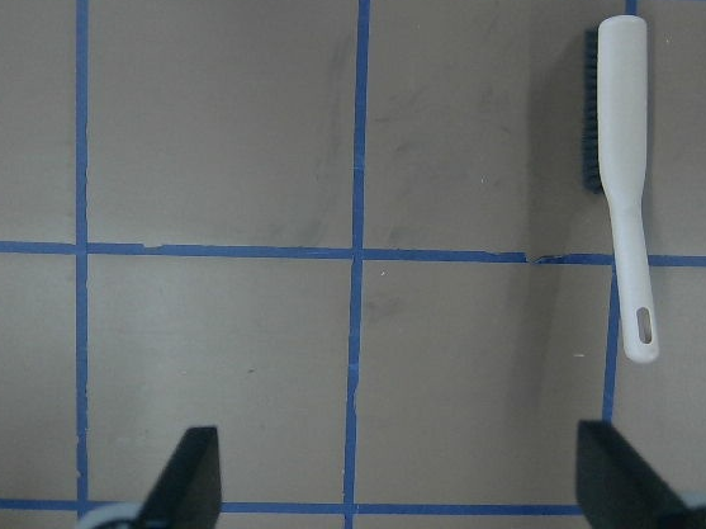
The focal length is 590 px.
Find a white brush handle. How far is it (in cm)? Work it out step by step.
Location: (622, 33)
Opposite edges: (619, 17), (633, 359)
Span in pixels = sqrt((633 - 619)^2 + (359 - 17)^2) = 342 px
Physical span: about 27.9 cm
Depth = focal length * physical span / span in pixels = 590 * 27.9 / 342 = 48.1 cm
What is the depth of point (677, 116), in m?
0.529
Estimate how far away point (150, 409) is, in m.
0.537
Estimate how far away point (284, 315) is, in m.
0.534
